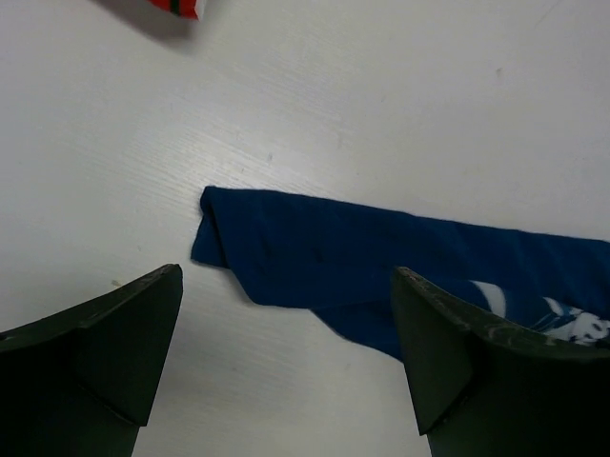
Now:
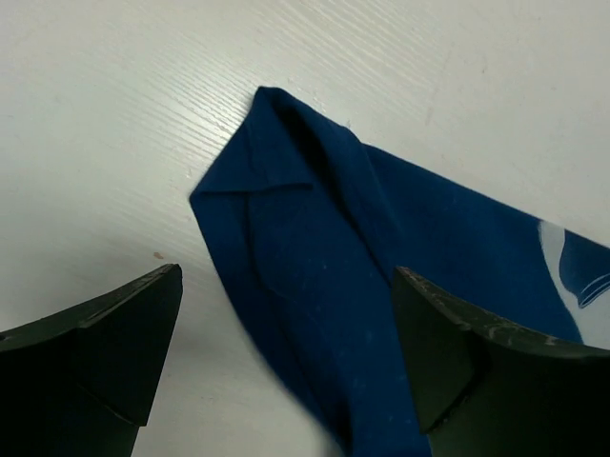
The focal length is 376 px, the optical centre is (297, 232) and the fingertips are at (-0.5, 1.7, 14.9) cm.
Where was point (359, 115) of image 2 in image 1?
[280, 147]
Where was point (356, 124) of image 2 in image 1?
[278, 154]
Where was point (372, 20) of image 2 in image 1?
[279, 70]
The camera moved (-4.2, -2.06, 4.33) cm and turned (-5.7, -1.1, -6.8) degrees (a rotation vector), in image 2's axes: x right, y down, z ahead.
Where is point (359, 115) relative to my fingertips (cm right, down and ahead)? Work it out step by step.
Match in image 1: (280, 147)
Lens distortion: small
With the camera's turn undone = (280, 147) rotated by (5.7, 1.1, 6.8) degrees = (300, 106)
Disparity in x = 300 − 359 = -59 px
Pixels from centre = 300 − 297 = 3 px
Depth = (focal length × move right − pixels from centre × move ahead) ÷ disparity = (376 × (-4.2) − 3 × 4.33) ÷ (-59) = (-1579.2 − 12.99) ÷ (-59) = -1592.19 ÷ (-59) = 27.0 cm
Right of the camera = (x − centre x) × depth ÷ focal length = (359 − 297) × 27.0 ÷ 376 = 4.5 cm
Down from the camera = (y − centre y) × depth ÷ focal length = (115 − 232) × 27.0 ÷ 376 = -8.4 cm
From the fingertips = (right, down, depth) − fingertips = (4.5, -8.4, 27.0) − (-0.5, 1.7, 14.9) = (5.0, -10.1, 12.1) cm
Between the fingers? no
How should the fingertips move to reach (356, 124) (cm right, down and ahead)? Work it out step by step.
Match in image 1: (278, 154)
Lens distortion: small
With the camera's turn undone = (278, 154) rotated by (5.7, 1.1, 6.8) degrees = (297, 113)
Disparity in x = 297 − 356 = -59 px
Pixels from centre = 297 − 297 = 0 px
Depth = (focal length × move right − pixels from centre × move ahead) ÷ disparity = (376 × (-4.2) − 0 × 4.33) ÷ (-59) = (-1579.2 − 0) ÷ (-59) = -1579.2 ÷ (-59) = 26.8 cm
Right of the camera = (x − centre x) × depth ÷ focal length = (356 − 297) × 26.8 ÷ 376 = 4.2 cm
Down from the camera = (y − centre y) × depth ÷ focal length = (124 − 232) × 26.8 ÷ 376 = -7.7 cm
From the fingertips = (right, down, depth) − fingertips = (4.2, -7.7, 26.8) − (-0.5, 1.7, 14.9) = (4.7, -9.4, 11.9) cm
Between the fingers? no
